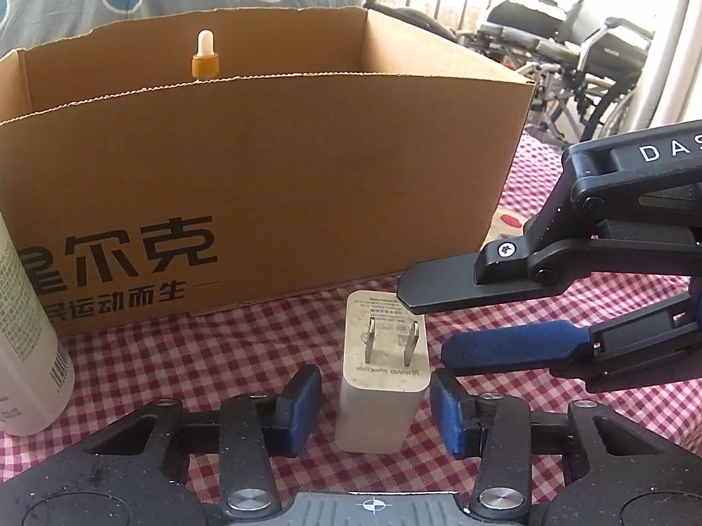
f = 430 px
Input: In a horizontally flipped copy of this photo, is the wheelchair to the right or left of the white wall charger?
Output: left
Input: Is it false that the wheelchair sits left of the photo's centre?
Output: yes
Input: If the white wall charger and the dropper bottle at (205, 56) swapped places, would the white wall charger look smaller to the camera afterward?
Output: yes
